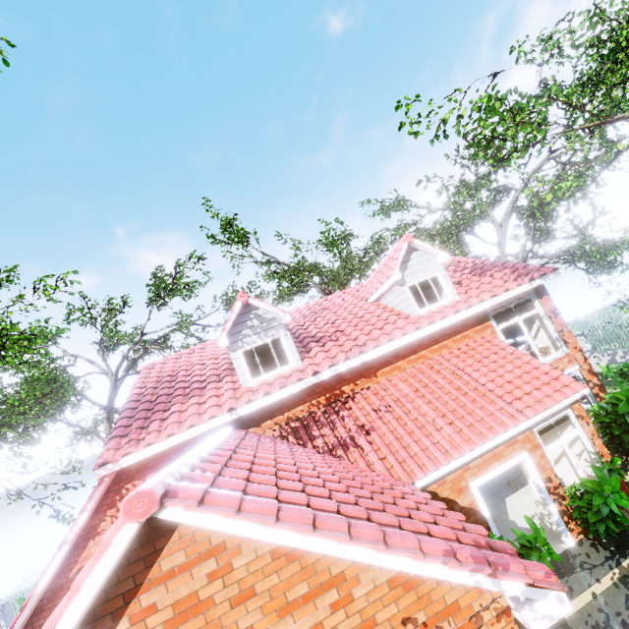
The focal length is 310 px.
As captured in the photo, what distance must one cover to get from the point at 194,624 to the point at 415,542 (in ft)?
7.58

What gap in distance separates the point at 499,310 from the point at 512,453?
17.2ft

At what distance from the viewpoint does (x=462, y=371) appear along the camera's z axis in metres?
9.52

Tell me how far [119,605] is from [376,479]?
472cm

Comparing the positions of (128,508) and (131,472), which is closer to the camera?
(128,508)

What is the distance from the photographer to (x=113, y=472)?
26.5 feet

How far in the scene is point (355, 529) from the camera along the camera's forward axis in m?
3.27

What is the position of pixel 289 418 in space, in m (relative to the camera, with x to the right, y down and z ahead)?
(-0.74, 3.07, 9.30)

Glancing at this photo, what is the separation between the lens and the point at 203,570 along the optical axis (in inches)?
123

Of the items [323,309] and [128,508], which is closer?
[128,508]

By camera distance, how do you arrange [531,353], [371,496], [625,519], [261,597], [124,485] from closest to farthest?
[261,597] → [371,496] → [625,519] → [124,485] → [531,353]

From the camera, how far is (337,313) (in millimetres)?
13086

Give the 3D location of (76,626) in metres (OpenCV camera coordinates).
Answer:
(-2.12, 2.77, 2.79)

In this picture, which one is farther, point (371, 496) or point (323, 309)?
point (323, 309)

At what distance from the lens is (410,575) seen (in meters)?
3.37

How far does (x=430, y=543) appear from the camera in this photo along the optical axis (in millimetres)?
3369

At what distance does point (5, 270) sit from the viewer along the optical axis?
49.6 ft

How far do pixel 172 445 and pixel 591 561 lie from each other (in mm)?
9979

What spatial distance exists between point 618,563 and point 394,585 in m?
6.75

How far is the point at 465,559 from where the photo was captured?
3.30 meters

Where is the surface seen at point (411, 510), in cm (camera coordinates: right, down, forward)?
(139, 282, 453)

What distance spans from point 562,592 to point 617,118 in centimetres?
1036

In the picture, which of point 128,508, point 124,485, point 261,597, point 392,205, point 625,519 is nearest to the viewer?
point 128,508
